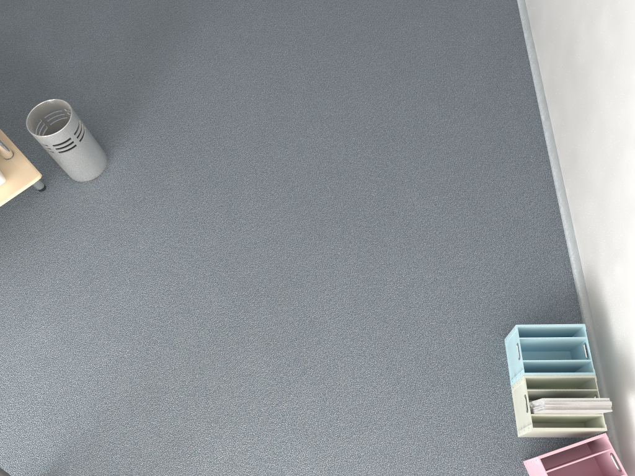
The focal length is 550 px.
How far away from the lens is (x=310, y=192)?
2573mm

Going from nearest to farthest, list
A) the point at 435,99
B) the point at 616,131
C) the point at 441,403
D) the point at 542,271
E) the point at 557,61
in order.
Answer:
the point at 616,131 → the point at 441,403 → the point at 542,271 → the point at 557,61 → the point at 435,99

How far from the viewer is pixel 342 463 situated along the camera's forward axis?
204 cm

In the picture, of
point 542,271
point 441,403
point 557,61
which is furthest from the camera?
point 557,61

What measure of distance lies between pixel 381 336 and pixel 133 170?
1.46m

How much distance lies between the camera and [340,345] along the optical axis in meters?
2.24

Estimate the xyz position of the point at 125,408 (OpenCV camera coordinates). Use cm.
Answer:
(-77, 68, 220)

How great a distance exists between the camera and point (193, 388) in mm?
2213

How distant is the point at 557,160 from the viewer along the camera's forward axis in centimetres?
250

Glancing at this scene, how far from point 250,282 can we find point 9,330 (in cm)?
107

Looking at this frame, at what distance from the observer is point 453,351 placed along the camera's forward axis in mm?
2190

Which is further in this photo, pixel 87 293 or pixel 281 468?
pixel 87 293

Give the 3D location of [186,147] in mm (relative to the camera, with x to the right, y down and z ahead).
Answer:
(-656, -452, 2752)

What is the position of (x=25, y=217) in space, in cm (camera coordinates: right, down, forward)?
(-141, -10, 265)

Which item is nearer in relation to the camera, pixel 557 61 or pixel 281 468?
pixel 281 468

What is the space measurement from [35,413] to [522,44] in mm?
2869

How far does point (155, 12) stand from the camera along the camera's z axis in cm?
321

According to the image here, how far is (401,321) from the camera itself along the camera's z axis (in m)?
2.26

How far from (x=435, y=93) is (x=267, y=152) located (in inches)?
35.3

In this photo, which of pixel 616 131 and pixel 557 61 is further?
pixel 557 61

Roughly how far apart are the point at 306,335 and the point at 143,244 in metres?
0.88

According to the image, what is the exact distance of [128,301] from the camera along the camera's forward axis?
7.89ft

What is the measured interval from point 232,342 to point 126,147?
1192mm
